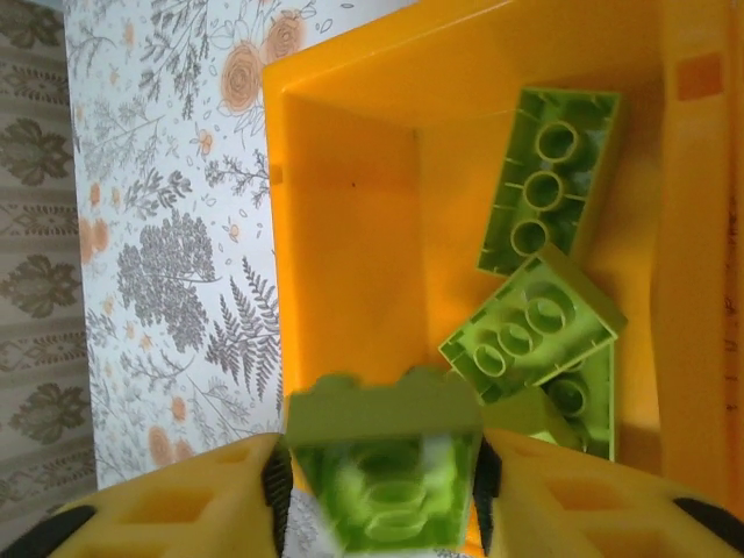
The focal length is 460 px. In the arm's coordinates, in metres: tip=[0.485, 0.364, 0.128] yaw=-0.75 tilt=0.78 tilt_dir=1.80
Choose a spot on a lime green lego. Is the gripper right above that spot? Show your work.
Lime green lego: at (562, 151)
Where the gripper would land: (381, 451)
Gap right in the image ≈ 0.012 m
Gap up in the image ≈ 0.074 m
Image right, in the arm's axes = (cos(yaw), sin(yaw)) = (cos(-0.75), sin(-0.75)) = (0.732, -0.682)
Image up, in the arm's axes = (-sin(yaw), cos(yaw)) = (0.682, 0.732)
Move = gap right × image right + gap up × image up = 0.012 × (0.732, -0.682) + 0.074 × (0.682, 0.732) = (0.059, 0.046) m
Target = tip + move = (0.485, 0.364) + (0.059, 0.046) = (0.544, 0.410) m
Length of the move = √(0.059² + 0.046²) = 0.075 m
Lined up (within 0.02 m)? 0.075 ≥ 0.02, so no
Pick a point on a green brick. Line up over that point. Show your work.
Green brick: at (549, 319)
Where the gripper would land: (381, 451)
Gap right in the image ≈ 0.010 m
Gap up in the image ≈ 0.020 m
Image right, in the arm's axes = (cos(yaw), sin(yaw)) = (cos(-0.75), sin(-0.75)) = (0.732, -0.682)
Image up, in the arm's axes = (-sin(yaw), cos(yaw)) = (0.682, 0.732)
Move = gap right × image right + gap up × image up = 0.010 × (0.732, -0.682) + 0.020 × (0.682, 0.732) = (0.021, 0.008) m
Target = tip + move = (0.485, 0.364) + (0.021, 0.008) = (0.506, 0.372) m
Length of the move = √(0.021² + 0.008²) = 0.022 m
Lined up already (within 0.02 m)? 0.022 ≥ 0.02, so no
